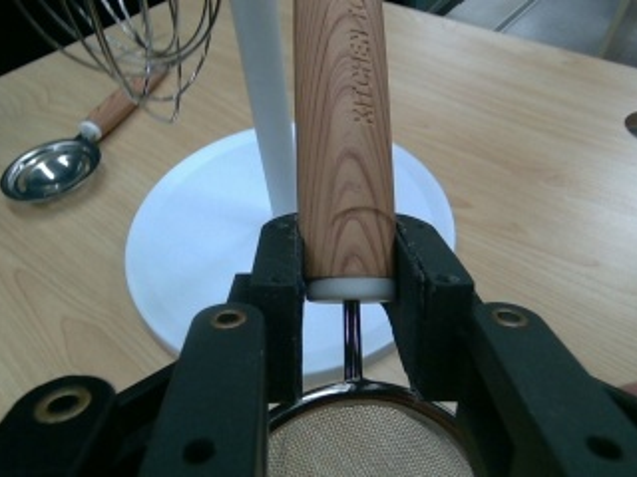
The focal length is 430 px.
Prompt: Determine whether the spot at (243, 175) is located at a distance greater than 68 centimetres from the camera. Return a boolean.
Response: false

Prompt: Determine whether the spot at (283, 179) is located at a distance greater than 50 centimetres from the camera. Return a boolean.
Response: false

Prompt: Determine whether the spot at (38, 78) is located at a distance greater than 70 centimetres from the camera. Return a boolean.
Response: false

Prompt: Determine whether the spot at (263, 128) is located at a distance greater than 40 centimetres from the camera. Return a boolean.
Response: false

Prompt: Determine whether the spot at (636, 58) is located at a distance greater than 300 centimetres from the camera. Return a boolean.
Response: false

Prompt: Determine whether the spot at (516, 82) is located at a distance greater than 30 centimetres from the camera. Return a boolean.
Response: true

